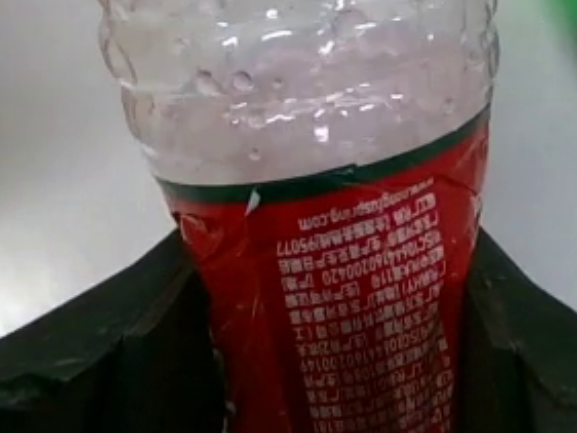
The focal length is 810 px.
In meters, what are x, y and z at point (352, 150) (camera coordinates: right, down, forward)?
(0.008, -0.008, 0.097)

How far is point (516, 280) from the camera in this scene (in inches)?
4.20

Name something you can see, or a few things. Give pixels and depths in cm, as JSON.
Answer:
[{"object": "red-labelled bottle", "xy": [315, 54], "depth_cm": 9.6}]

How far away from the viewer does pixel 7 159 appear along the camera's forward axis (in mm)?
366

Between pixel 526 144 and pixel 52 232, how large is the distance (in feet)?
0.77

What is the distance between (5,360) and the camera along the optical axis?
8.4cm

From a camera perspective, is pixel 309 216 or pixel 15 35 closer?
pixel 309 216

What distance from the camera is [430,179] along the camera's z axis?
0.10m

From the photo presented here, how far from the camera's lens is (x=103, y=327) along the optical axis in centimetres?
9.4

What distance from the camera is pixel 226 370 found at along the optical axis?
0.12m

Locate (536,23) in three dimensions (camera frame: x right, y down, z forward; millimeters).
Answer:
(135, -105, 420)

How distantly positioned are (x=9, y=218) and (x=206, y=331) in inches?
10.66

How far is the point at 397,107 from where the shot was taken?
97 mm

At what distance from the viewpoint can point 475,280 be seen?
0.11 m

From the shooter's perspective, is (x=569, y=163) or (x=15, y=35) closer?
(x=15, y=35)

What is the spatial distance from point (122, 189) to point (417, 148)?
0.945 feet

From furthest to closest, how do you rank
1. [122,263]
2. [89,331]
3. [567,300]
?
1. [567,300]
2. [122,263]
3. [89,331]
